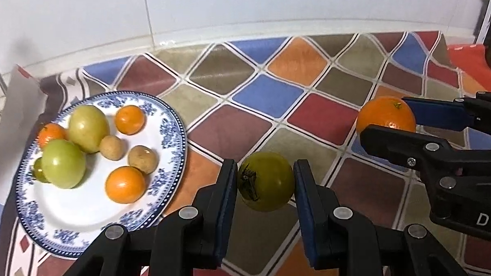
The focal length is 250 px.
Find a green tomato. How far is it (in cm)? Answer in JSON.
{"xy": [267, 181], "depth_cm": 10.7}
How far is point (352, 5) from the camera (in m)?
0.364
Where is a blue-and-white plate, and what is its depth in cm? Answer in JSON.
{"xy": [65, 217], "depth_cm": 15.9}
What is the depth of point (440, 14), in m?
0.410
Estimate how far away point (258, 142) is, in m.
0.251
